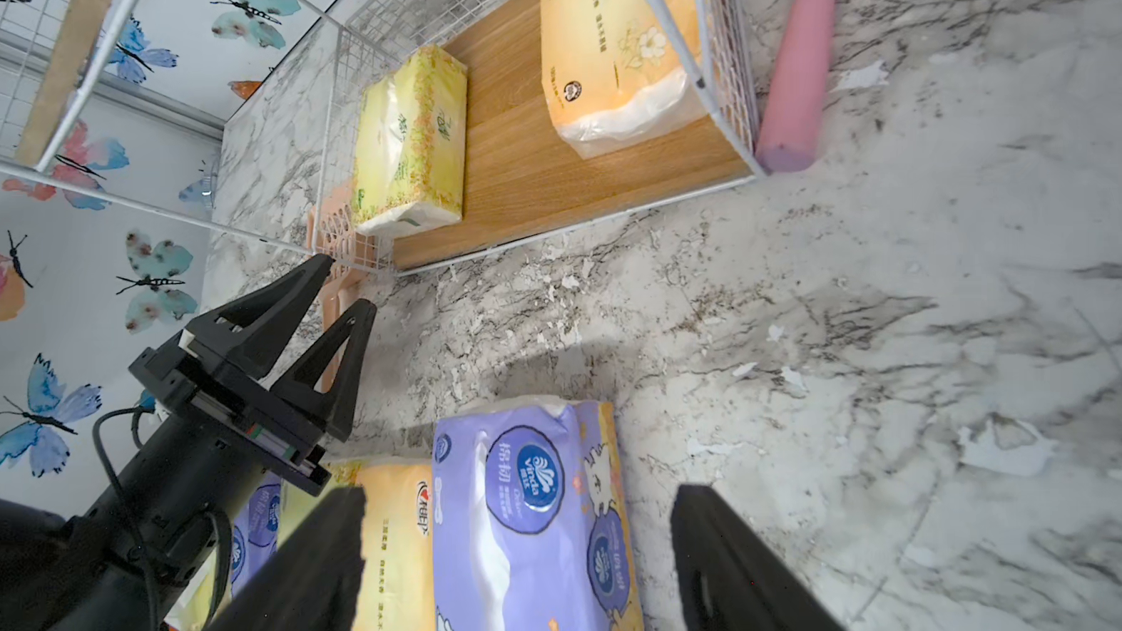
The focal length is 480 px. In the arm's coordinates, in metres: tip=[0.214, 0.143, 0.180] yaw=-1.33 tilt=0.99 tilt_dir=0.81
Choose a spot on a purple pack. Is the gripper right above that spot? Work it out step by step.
Purple pack: pixel (537, 598)
Going straight down, the gripper lands at: (745, 462)
Gap right in the picture ≈ -0.082 m
Gap up in the picture ≈ -0.055 m
Picture right, in the arm's axes = (cos(yaw), sin(yaw)) = (cos(-1.33), sin(-1.33)) = (0.238, -0.971)
Picture up, in the arm's axes = (-sin(yaw), cos(yaw)) = (0.971, 0.238)
Move = gap right * picture right + gap up * picture up = -0.082 * (0.238, -0.971) + (-0.055) * (0.971, 0.238) = (-0.073, 0.067) m
Goal = tip + move = (0.214, 0.143) + (-0.073, 0.067) = (0.141, 0.210) m
Length of the move = sqrt((-0.073)^2 + 0.067^2) = 0.099 m
Lined up (within 0.02 m)? 0.099 >= 0.02, so no
